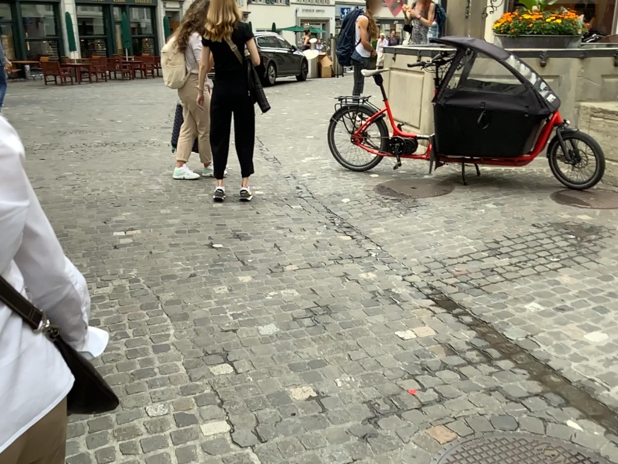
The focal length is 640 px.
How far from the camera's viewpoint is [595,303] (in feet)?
11.3

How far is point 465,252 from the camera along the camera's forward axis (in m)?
4.22

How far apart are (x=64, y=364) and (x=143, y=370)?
1767mm

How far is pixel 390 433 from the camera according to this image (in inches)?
93.0

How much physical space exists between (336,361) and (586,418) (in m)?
1.03

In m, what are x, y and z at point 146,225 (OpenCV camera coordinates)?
(-1.23, -0.05, 4.79)

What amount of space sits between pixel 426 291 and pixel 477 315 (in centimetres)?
38

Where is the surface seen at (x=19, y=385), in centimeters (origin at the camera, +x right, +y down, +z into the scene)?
(-43, 23, 93)

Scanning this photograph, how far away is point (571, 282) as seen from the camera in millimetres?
3706

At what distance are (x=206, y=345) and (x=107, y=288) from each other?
3.11 feet

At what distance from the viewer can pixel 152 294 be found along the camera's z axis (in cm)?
356

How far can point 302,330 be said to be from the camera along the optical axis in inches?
125

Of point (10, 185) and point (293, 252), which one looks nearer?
point (10, 185)

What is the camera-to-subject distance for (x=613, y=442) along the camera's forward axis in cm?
234

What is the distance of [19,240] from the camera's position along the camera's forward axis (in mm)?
920

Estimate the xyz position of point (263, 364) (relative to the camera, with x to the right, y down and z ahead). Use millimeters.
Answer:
(-202, 589, 2838)

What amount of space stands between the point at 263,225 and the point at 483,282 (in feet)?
5.82

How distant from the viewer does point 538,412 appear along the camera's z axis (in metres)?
2.51

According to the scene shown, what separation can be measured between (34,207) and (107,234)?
3.79m
